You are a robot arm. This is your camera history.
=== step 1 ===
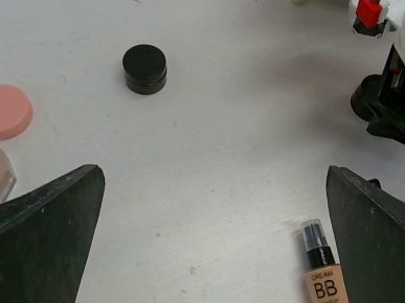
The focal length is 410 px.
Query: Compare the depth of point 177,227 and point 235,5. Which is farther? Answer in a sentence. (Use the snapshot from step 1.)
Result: I think point 235,5.
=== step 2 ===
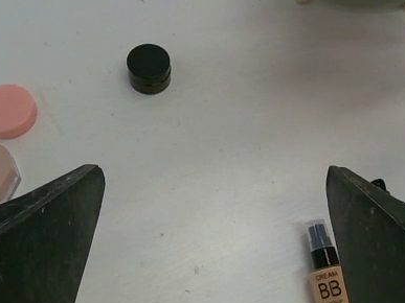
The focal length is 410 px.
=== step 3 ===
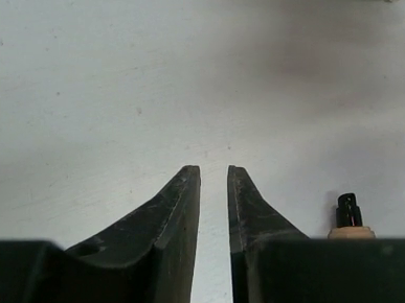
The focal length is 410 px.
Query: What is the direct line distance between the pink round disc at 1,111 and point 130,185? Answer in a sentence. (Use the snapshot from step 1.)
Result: I'd say 0.147m.
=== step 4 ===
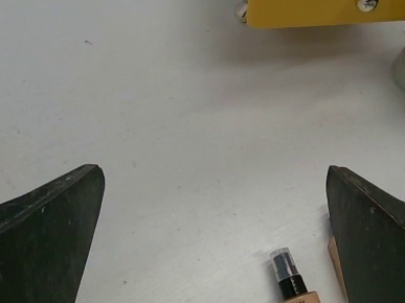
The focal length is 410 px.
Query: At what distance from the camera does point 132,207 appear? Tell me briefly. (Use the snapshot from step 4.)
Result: Around 0.413m.
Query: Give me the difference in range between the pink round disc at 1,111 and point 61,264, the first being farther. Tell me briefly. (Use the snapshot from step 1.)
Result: 0.293m more distance.
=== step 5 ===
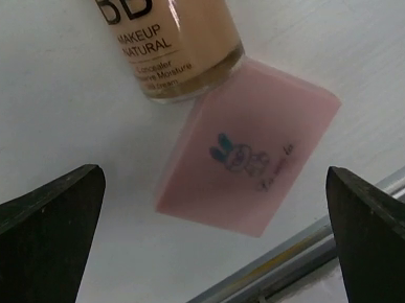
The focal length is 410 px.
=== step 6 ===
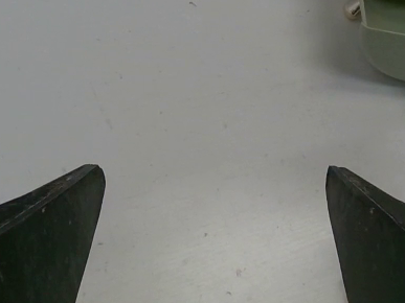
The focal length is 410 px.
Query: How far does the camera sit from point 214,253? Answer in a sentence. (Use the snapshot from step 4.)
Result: It's 0.396m away.
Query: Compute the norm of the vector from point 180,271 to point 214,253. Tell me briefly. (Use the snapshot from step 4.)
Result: Roughly 0.035m in a straight line.
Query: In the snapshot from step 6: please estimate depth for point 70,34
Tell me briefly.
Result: Somewhere near 0.478m.
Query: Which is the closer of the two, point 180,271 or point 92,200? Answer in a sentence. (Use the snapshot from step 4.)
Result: Point 92,200 sits closer.
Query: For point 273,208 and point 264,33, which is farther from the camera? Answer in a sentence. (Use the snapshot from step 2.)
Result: The more distant is point 264,33.
